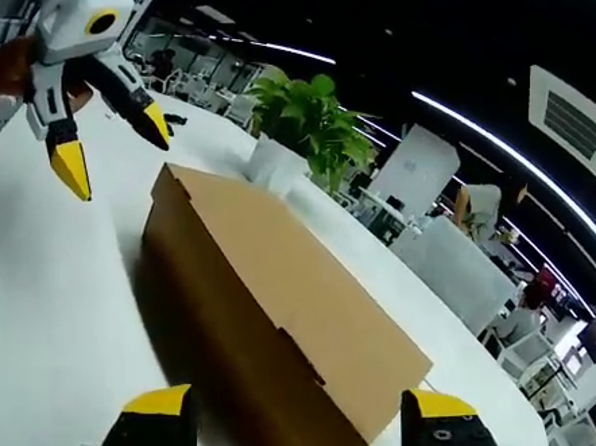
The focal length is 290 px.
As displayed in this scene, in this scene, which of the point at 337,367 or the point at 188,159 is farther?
the point at 188,159

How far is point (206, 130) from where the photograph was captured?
1.04 m

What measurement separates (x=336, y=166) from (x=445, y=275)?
0.65 m

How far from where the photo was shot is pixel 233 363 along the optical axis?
16.9 centimetres

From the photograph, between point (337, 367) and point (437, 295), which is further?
point (437, 295)

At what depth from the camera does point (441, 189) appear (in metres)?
5.21

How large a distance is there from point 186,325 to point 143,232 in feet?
0.46

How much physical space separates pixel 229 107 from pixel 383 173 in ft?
10.79

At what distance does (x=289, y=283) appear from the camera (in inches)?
8.10

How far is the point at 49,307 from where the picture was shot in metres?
0.15

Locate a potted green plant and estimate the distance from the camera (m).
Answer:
(308, 131), 0.658 m

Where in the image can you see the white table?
(11, 326)

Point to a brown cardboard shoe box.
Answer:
(275, 313)

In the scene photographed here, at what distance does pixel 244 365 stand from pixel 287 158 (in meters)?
0.58

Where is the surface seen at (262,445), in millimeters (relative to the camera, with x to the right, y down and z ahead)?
(-23, 149, 148)

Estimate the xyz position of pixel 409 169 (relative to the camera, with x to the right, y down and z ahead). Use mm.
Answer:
(2256, -1149, 5452)

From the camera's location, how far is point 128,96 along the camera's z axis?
21.2 centimetres

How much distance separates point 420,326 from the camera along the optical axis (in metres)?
0.56

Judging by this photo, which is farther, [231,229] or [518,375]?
[518,375]

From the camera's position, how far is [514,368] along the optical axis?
1.94 m
